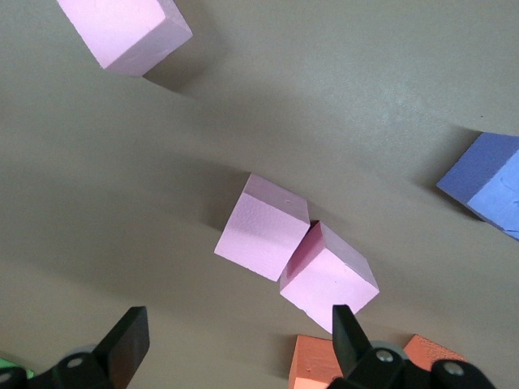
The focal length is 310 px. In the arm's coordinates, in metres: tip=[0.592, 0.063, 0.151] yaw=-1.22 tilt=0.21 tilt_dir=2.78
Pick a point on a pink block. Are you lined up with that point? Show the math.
Pink block: at (268, 226)
Where the gripper would land: (262, 238)
Gap right in the picture ~ 0.005 m
Gap up in the picture ~ 0.011 m
Picture right, in the arm's axes = (cos(yaw), sin(yaw)) = (cos(-1.22), sin(-1.22)) = (0.344, -0.939)
Picture up, in the arm's axes = (-sin(yaw), cos(yaw)) = (0.939, 0.344)
Move = gap right * picture right + gap up * picture up = 0.005 * (0.344, -0.939) + 0.011 * (0.939, 0.344) = (0.012, -0.001) m
New position = tip + move = (0.592, 0.063) + (0.012, -0.001) = (0.604, 0.062) m
Distance to move = sqrt(0.012**2 + (-0.001)**2) = 0.012 m
Lined up (within 0.02 m)? 0.012 < 0.02, so yes
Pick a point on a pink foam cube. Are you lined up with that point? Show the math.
Pink foam cube: at (325, 275)
Where the gripper would land: (262, 238)
Gap right in the picture ~ 0.052 m
Gap up in the picture ~ -0.033 m
Picture right, in the arm's axes = (cos(yaw), sin(yaw)) = (cos(-1.22), sin(-1.22)) = (0.344, -0.939)
Picture up, in the arm's axes = (-sin(yaw), cos(yaw)) = (0.939, 0.344)
Move = gap right * picture right + gap up * picture up = 0.052 * (0.344, -0.939) + (-0.033) * (0.939, 0.344) = (-0.013, -0.060) m
New position = tip + move = (0.592, 0.063) + (-0.013, -0.060) = (0.579, 0.003) m
Distance to move = sqrt((-0.013)**2 + (-0.060)**2) = 0.061 m
Lined up (within 0.02 m)? 0.061 >= 0.02, so no
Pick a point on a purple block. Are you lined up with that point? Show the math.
Purple block: at (482, 180)
Where the gripper would land: (262, 238)
Gap right in the picture ~ 0.163 m
Gap up in the picture ~ 0.048 m
Picture right, in the arm's axes = (cos(yaw), sin(yaw)) = (cos(-1.22), sin(-1.22)) = (0.344, -0.939)
Picture up, in the arm's axes = (-sin(yaw), cos(yaw)) = (0.939, 0.344)
Move = gap right * picture right + gap up * picture up = 0.163 * (0.344, -0.939) + 0.048 * (0.939, 0.344) = (0.101, -0.137) m
New position = tip + move = (0.592, 0.063) + (0.101, -0.137) = (0.693, -0.074) m
Distance to move = sqrt(0.101**2 + (-0.137)**2) = 0.170 m
Lined up (within 0.02 m)? 0.170 >= 0.02, so no
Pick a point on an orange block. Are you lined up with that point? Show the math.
Orange block: at (424, 352)
Where the gripper would land: (262, 238)
Gap right in the picture ~ 0.155 m
Gap up in the picture ~ -0.135 m
Picture right, in the arm's axes = (cos(yaw), sin(yaw)) = (cos(-1.22), sin(-1.22)) = (0.344, -0.939)
Picture up, in the arm's axes = (-sin(yaw), cos(yaw)) = (0.939, 0.344)
Move = gap right * picture right + gap up * picture up = 0.155 * (0.344, -0.939) + (-0.135) * (0.939, 0.344) = (-0.073, -0.192) m
New position = tip + move = (0.592, 0.063) + (-0.073, -0.192) = (0.519, -0.129) m
Distance to move = sqrt((-0.073)**2 + (-0.192)**2) = 0.205 m
Lined up (within 0.02 m)? 0.205 >= 0.02, so no
